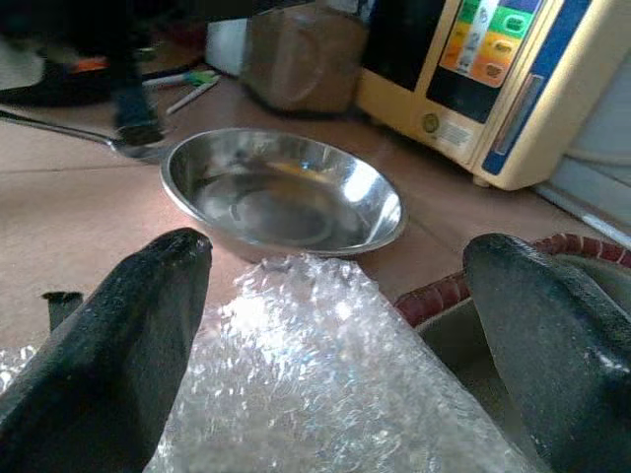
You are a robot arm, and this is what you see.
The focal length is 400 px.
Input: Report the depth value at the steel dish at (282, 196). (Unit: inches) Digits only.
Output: 11.7
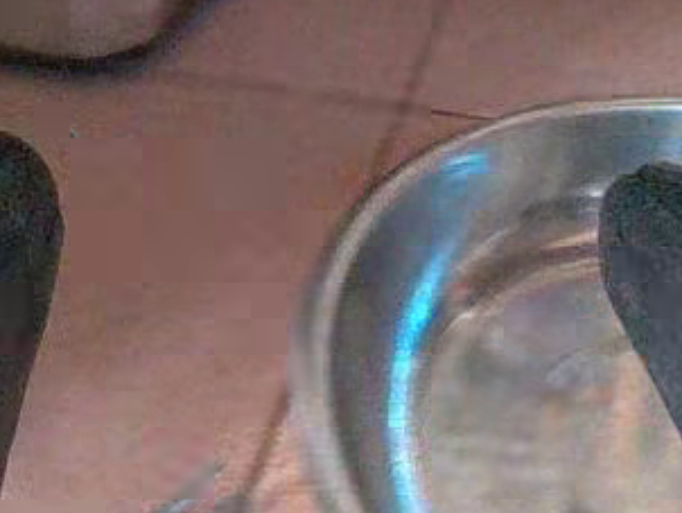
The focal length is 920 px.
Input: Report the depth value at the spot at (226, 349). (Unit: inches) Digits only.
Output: 7.6
